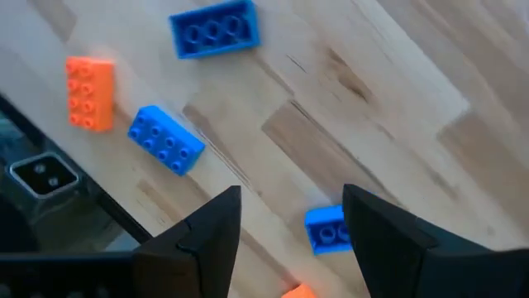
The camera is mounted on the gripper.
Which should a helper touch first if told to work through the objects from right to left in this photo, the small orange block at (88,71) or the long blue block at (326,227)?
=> the long blue block
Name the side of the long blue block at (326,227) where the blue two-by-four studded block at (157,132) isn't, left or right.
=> right
